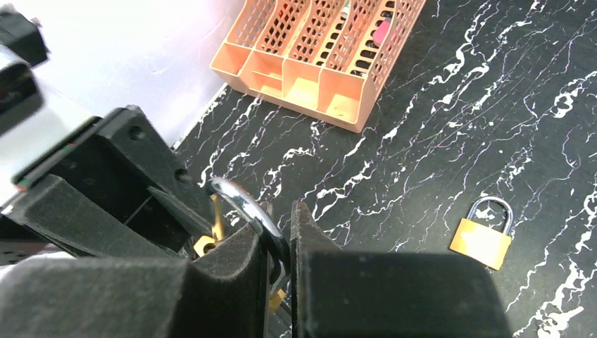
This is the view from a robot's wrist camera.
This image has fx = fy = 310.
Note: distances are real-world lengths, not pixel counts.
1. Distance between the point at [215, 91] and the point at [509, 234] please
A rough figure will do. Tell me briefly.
About 27 inches, straight-line.
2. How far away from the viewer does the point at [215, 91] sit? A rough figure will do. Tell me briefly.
Roughly 30 inches from the viewpoint.
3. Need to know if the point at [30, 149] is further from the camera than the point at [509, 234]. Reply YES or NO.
NO
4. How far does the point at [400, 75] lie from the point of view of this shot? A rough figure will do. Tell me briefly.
Close to 22 inches.
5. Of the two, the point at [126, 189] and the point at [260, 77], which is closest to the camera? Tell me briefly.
Closer: the point at [126, 189]
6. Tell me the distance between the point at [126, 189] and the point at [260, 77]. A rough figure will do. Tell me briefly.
19 inches or so.
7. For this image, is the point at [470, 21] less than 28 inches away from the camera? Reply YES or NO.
YES
